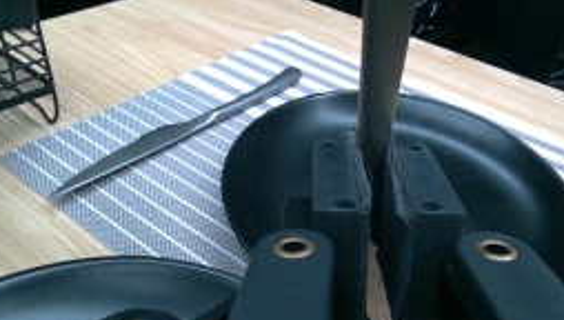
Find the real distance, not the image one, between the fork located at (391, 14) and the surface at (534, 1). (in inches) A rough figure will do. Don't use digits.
sixty-seven inches

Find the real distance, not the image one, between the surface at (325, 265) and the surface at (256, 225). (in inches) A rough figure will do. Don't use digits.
eight inches

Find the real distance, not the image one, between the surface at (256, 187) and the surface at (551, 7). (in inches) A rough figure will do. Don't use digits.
fifty-nine inches

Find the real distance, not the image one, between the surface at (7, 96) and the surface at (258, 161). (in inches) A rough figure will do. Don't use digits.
eight inches

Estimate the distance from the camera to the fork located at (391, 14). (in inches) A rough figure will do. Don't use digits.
three inches

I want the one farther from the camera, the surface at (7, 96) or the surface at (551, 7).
the surface at (551, 7)

